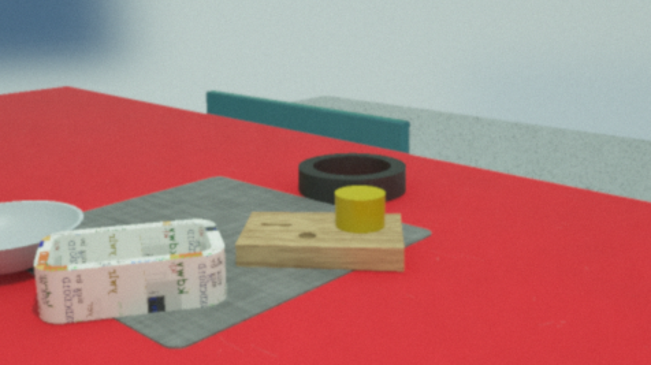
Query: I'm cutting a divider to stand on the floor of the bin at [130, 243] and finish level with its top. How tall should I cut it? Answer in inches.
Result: Approx. 1.0 inches
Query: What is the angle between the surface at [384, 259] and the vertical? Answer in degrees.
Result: Approx. 0 deg
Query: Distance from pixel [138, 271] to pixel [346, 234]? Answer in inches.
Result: Approx. 6.5 inches
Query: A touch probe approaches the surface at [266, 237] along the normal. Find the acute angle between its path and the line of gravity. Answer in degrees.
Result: Approx. 0 deg
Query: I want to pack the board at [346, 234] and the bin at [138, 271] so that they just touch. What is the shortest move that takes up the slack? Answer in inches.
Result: Approx. 0.6 inches
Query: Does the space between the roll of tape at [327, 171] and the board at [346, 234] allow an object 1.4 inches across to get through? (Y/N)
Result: Y
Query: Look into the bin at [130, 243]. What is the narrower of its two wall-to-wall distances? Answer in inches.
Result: Approx. 2.3 inches
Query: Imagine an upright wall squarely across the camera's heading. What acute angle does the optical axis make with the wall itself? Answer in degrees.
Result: Approx. 74 deg
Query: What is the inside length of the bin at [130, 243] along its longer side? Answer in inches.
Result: Approx. 4.1 inches
